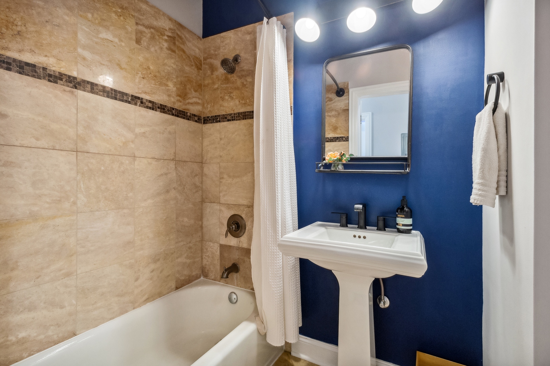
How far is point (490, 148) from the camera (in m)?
0.960
